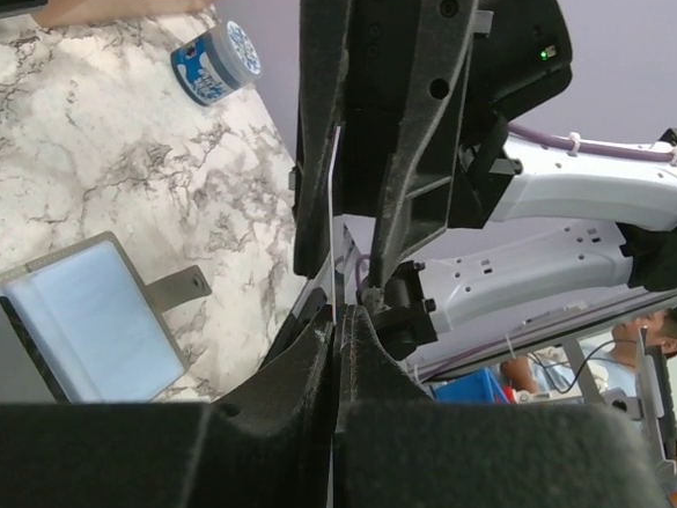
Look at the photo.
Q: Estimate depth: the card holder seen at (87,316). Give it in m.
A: 0.286m
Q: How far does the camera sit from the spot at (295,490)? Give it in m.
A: 0.057m
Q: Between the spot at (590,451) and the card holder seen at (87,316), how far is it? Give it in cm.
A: 30.0cm
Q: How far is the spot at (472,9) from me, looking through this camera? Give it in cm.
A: 19.0cm
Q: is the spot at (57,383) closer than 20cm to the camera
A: no
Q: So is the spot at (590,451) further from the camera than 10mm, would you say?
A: yes
